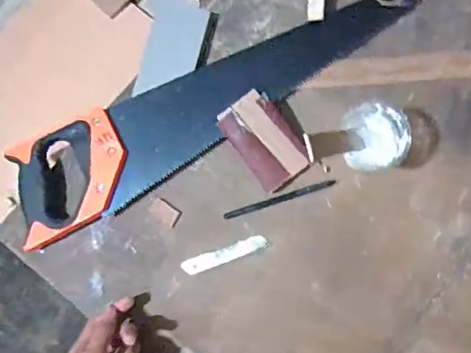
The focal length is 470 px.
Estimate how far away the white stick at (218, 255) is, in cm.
55.7
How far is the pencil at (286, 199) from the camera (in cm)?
55.8
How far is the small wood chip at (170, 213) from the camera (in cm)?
55.3
